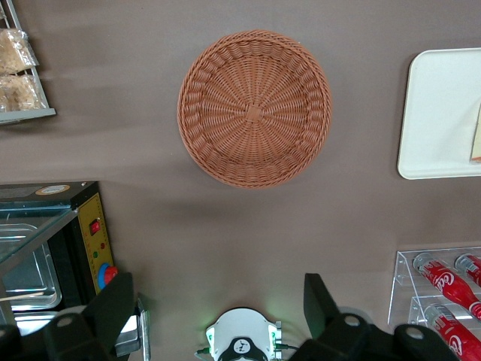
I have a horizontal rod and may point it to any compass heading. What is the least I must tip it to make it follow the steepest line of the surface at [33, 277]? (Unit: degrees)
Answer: 1
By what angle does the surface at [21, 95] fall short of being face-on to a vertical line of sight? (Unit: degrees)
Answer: 7
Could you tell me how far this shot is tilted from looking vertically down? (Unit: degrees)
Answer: 18
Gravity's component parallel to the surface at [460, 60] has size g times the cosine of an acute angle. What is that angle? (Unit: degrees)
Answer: 89
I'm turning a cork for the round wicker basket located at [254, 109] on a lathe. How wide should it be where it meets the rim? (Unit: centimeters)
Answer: 27.5
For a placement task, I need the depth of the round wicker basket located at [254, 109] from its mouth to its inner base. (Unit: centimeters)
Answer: 4.7
